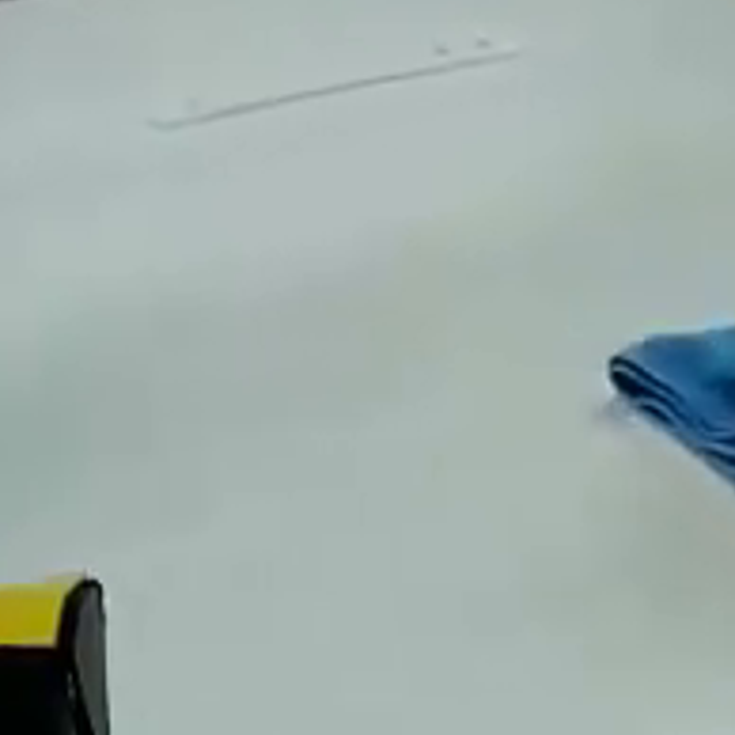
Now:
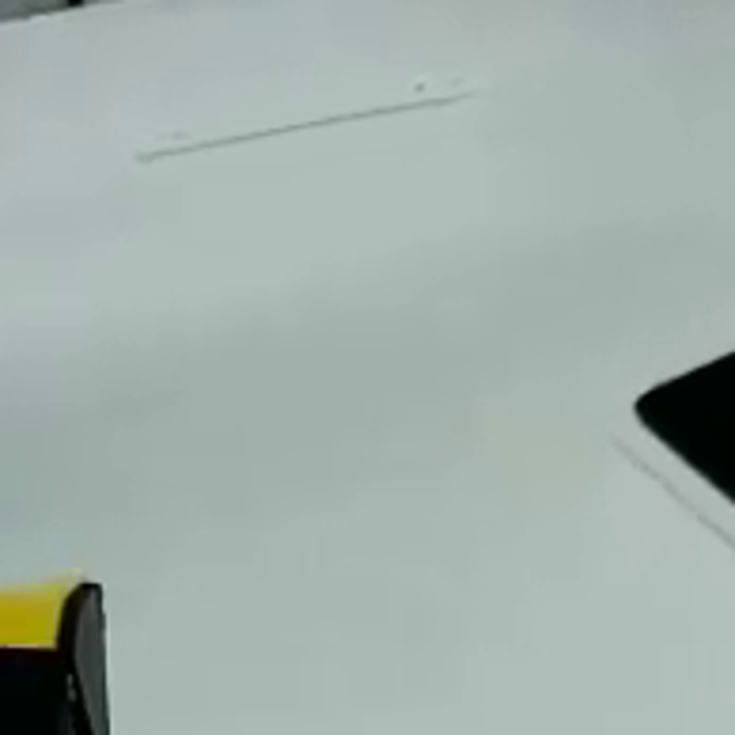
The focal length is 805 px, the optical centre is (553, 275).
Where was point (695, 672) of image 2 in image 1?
[691, 657]
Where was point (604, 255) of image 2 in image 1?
[621, 224]
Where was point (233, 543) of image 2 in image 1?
[238, 519]
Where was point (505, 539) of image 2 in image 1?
[507, 517]
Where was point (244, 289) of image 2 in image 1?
[258, 261]
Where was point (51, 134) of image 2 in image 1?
[73, 107]
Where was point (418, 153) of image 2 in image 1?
[438, 119]
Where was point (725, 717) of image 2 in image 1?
[719, 704]
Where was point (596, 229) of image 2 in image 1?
[614, 196]
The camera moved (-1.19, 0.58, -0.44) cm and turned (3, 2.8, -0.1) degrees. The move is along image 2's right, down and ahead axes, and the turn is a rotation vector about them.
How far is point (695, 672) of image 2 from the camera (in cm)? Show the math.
Match in image 1: (691, 657)
Lens distortion: too large to triangulate
Estimated depth ≈ 21.7 cm
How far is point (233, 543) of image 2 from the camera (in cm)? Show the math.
Match in image 1: (238, 519)
Lens distortion: too large to triangulate
Estimated depth ≈ 24.9 cm
